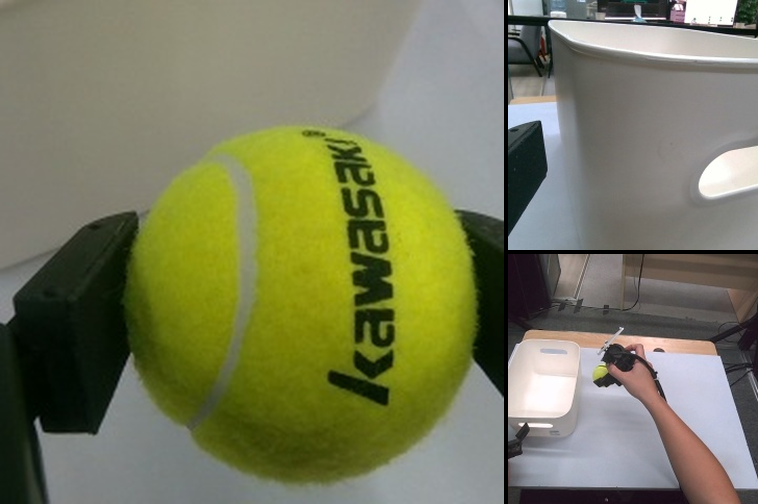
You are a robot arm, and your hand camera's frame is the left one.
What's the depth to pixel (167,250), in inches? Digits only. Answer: 3.1
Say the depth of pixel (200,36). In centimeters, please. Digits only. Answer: 12.7
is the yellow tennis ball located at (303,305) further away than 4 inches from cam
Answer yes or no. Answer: no
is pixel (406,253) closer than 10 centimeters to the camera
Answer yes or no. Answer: yes
